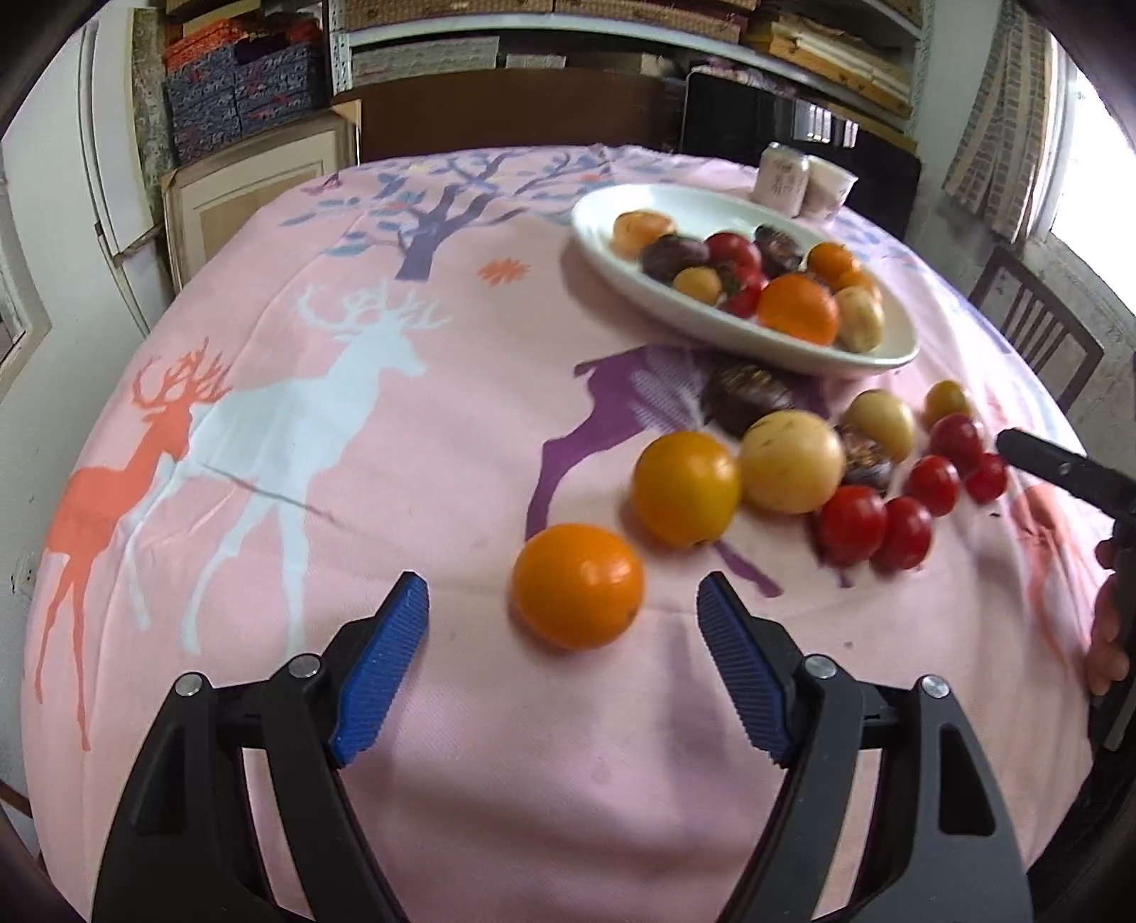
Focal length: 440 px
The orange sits 109 millimetres from the camera.
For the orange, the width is 37 millimetres.
